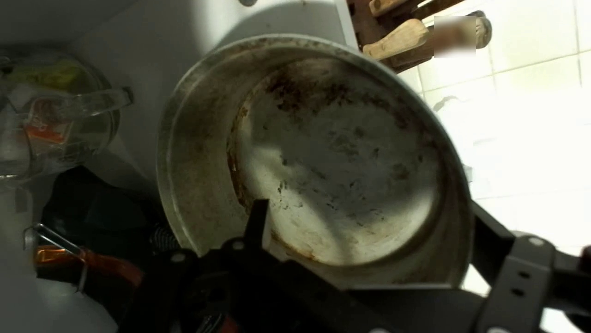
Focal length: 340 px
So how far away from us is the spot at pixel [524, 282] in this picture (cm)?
8.8 centimetres.
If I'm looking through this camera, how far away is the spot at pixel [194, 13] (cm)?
20.3 centimetres.
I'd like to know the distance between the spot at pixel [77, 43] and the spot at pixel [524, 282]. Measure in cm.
31.5 centimetres.
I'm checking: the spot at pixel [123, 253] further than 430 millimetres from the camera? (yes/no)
No.
